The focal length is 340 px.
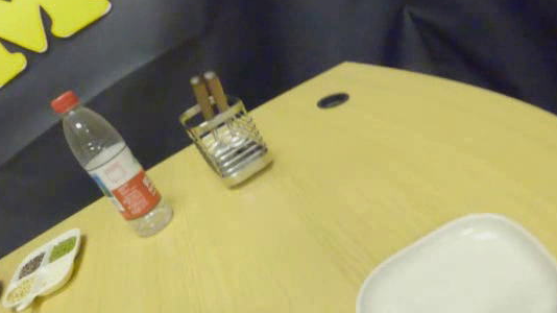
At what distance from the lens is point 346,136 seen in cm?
45.2

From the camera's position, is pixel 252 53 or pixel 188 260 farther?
pixel 252 53

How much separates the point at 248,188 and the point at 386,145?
18.9 cm

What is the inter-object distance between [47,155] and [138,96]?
0.276m

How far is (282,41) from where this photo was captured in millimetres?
841

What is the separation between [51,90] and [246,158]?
0.538 meters

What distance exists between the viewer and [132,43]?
2.261 feet

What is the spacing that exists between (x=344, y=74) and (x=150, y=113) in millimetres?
453

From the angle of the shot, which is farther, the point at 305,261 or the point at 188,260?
the point at 188,260

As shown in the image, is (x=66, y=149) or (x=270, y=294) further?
(x=66, y=149)

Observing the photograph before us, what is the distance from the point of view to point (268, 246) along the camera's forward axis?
320 mm

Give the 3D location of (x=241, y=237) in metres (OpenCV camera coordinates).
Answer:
(-0.038, 0.099, 0.351)

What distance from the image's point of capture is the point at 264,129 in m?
0.593

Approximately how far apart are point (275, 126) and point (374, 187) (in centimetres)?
27.9

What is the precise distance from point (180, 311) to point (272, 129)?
37.9cm

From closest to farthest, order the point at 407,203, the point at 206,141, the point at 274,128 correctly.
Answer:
1. the point at 407,203
2. the point at 206,141
3. the point at 274,128

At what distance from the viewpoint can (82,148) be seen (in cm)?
35.0

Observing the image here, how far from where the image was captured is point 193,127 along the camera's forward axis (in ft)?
1.361

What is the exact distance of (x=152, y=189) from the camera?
40.9cm

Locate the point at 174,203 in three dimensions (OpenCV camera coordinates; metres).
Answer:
(-0.155, 0.082, 0.483)

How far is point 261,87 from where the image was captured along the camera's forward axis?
0.853 metres

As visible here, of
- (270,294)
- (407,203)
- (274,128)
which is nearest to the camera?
(270,294)

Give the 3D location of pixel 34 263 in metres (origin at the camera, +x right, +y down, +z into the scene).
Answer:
(-0.410, 0.208, 0.437)
